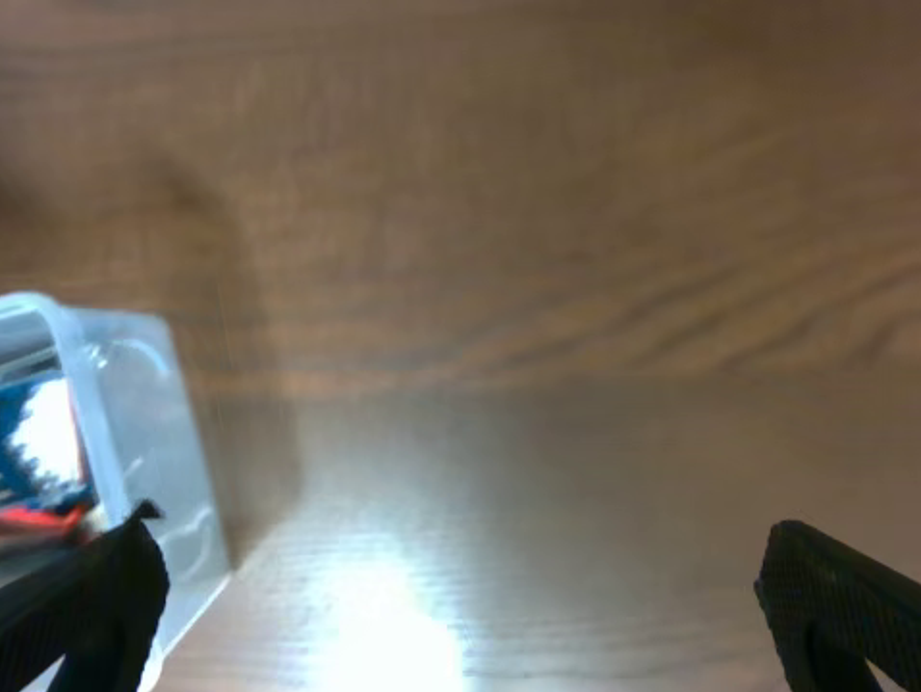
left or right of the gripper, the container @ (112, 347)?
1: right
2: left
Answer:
2
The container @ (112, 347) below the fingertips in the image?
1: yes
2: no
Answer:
2
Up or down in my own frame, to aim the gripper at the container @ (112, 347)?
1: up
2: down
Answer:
2
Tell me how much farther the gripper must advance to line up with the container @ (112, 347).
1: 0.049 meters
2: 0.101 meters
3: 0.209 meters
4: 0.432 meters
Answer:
3
